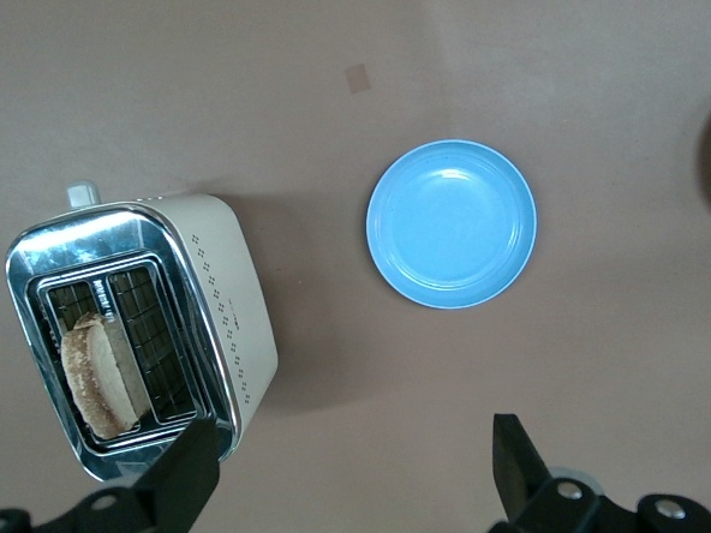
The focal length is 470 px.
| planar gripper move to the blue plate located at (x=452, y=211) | Right 3 inches, then up 3 inches. |
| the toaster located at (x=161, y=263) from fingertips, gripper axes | Left 7 inches, then up 1 inch, then forward 9 inches. |
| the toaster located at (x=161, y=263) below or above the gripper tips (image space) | Above. |
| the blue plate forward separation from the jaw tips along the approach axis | 16 inches. |
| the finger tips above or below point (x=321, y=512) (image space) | Above. |
